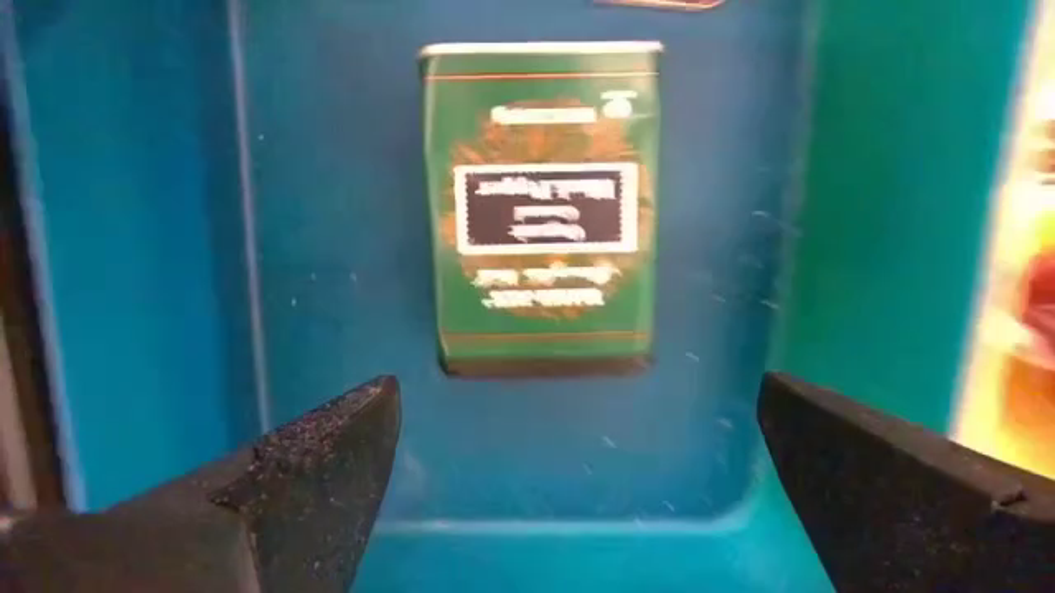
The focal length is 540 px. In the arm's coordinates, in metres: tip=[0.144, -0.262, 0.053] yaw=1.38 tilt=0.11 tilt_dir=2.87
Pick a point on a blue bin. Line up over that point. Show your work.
Blue bin: at (149, 247)
Spot straight below the gripper: (569, 341)
Gap right in the image ≈ -0.113 m
Gap up in the image ≈ 0.025 m
Image right, in the arm's axes = (cos(yaw), sin(yaw)) = (cos(1.38), sin(1.38)) = (0.190, 0.982)
Image up, in the arm's axes = (-sin(yaw), cos(yaw)) = (-0.982, 0.190)
Move = gap right × image right + gap up × image up = -0.113 × (0.190, 0.982) + 0.025 × (-0.982, 0.190) = (-0.046, -0.106) m
Target = tip + move = (0.144, -0.262) + (-0.046, -0.106) = (0.098, -0.368) m
Length of the move = √((-0.046)² + (-0.106)²) = 0.116 m
Lined up to begin with (within 0.02 m)? 0.116 ≥ 0.02, so no
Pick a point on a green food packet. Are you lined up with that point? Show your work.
Green food packet: at (544, 206)
Spot straight below the gripper: (569, 341)
Gap right in the image ≈ -0.006 m
Gap up in the image ≈ 0.036 m
Image right, in the arm's axes = (cos(yaw), sin(yaw)) = (cos(1.38), sin(1.38)) = (0.190, 0.982)
Image up, in the arm's axes = (-sin(yaw), cos(yaw)) = (-0.982, 0.190)
Move = gap right × image right + gap up × image up = -0.006 × (0.190, 0.982) + 0.036 × (-0.982, 0.190) = (-0.036, 0.001) m
Target = tip + move = (0.144, -0.262) + (-0.036, 0.001) = (0.108, -0.261) m
Length of the move = √((-0.036)² + 0.001²) = 0.036 m
Lined up (within 0.02 m)? 0.036 ≥ 0.02, so no
